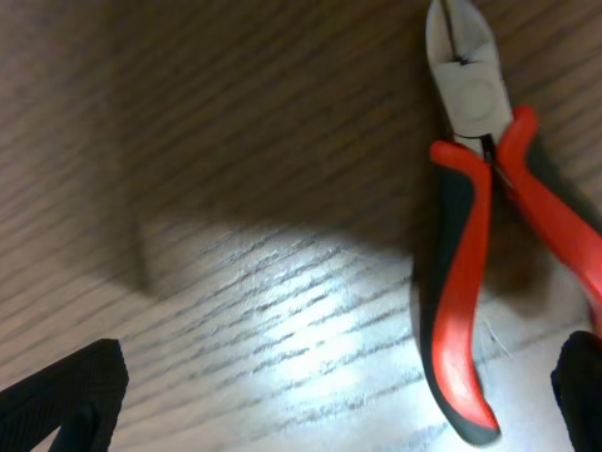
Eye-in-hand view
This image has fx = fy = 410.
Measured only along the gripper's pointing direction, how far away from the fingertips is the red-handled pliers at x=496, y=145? 1.3 cm
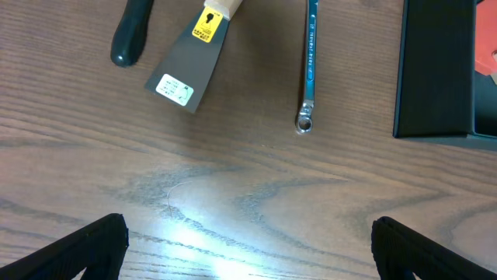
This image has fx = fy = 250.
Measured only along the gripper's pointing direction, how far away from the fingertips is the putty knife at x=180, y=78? 15.8 cm
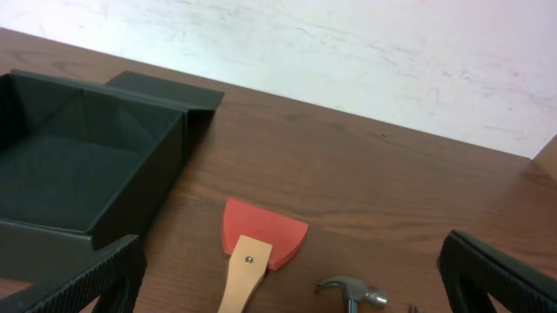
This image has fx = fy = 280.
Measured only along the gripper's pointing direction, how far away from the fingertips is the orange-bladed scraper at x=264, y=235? 15.9 cm
